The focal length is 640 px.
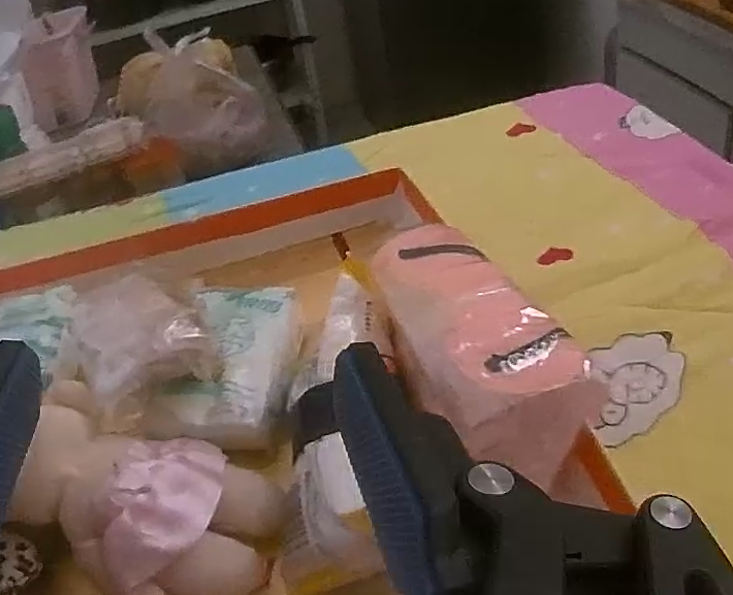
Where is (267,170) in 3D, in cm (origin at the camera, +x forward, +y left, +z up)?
(42.5, 6.7, 8.6)

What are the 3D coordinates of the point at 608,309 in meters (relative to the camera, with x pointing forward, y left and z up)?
(0.279, -0.112, -0.009)

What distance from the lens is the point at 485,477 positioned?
0.088 meters

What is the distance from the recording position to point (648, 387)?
241 millimetres

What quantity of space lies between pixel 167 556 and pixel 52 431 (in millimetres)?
63

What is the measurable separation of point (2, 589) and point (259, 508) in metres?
0.088

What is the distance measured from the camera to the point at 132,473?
7.55 inches

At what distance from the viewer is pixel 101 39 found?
5.423 ft

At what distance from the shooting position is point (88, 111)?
4.280 ft

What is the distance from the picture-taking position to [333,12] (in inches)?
80.31

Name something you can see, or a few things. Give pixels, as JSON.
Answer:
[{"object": "yellow-white packet", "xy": [335, 473]}]

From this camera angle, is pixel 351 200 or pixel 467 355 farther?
pixel 351 200

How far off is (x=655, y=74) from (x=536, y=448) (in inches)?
38.72

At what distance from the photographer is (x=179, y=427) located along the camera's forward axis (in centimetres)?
21.5

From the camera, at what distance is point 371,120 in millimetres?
2163

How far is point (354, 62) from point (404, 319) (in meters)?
2.084

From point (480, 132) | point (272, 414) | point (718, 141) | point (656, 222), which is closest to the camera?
point (272, 414)

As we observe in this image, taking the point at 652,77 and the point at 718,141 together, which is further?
the point at 652,77
